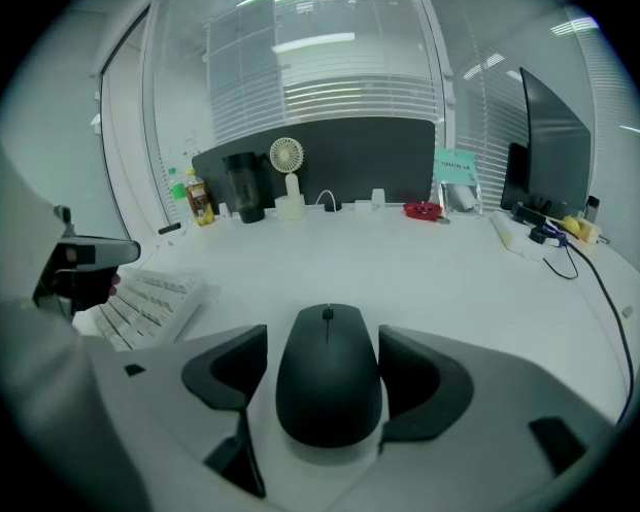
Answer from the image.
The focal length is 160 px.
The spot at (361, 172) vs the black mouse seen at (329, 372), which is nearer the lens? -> The black mouse seen at (329, 372) is nearer.
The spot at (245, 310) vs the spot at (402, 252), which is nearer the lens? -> The spot at (245, 310) is nearer.
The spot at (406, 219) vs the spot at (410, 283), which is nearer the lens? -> The spot at (410, 283) is nearer.
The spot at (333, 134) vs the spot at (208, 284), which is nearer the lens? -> The spot at (208, 284) is nearer.
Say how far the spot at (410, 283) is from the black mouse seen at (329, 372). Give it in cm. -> Around 14.0 cm, point to point.
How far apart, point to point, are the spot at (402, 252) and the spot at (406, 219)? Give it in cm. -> About 16.3 cm apart.
